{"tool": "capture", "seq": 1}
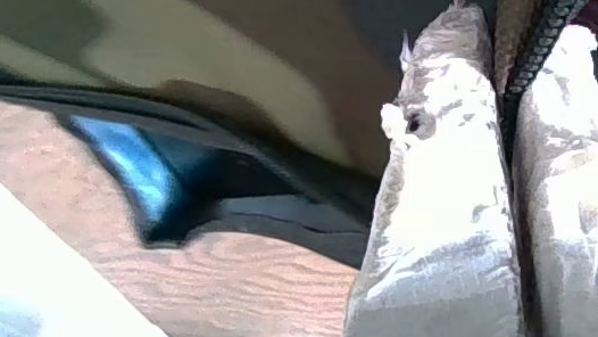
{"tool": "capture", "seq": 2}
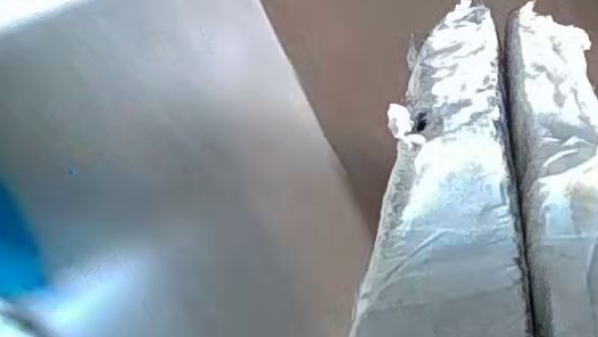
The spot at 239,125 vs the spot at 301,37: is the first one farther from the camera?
Yep.

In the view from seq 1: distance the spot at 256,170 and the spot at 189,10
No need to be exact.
127 mm.

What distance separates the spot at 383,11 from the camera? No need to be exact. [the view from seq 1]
370 mm.

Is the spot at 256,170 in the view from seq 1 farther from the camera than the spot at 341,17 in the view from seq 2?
Nope.

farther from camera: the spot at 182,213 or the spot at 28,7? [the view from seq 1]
The spot at 182,213.

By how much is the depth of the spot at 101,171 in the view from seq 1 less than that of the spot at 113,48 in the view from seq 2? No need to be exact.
580 mm.

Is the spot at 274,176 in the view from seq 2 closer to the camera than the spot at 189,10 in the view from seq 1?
Nope.

